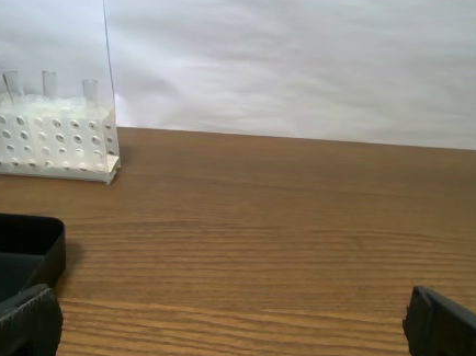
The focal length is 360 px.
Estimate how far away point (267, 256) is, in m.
0.366
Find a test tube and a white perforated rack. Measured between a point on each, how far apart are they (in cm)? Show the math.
Test tube: pixel (49, 75), depth: about 56.6 cm
White perforated rack: pixel (42, 136), depth: about 43.3 cm
Offset across the image: about 13.5 cm
Depth offset = 56.6 - 43.3 = 13.3 cm
Straight-line distance = sqrt(offset across the image^2 + depth offset^2) = sqrt(13.5^2 + 13.3^2) = 19.0 cm
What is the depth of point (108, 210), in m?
0.415
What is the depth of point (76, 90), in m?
0.588
